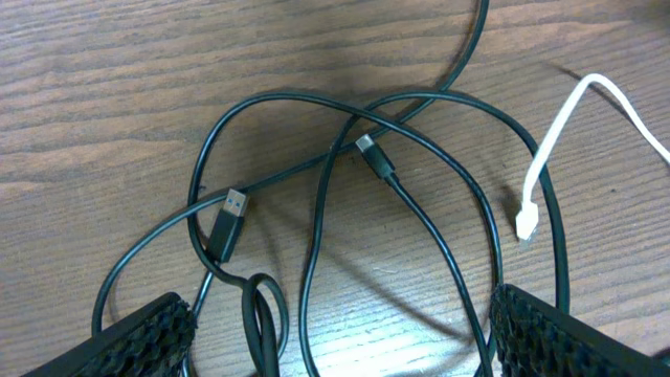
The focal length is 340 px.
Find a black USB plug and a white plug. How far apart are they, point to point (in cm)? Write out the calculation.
Black USB plug: at (228, 223), depth ≈ 18.3 cm
White plug: at (529, 214), depth ≈ 19.6 cm
Difference across the image ≈ 17.0 cm
Depth difference = 19.6 − 18.3 = 1.3 cm
Total distance = √(difference across the image² + depth difference²) = √(17.0² + 1.3²) = 17.0 cm
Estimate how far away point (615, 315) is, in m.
0.189
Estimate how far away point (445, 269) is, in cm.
19.2
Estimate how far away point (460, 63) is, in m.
0.203
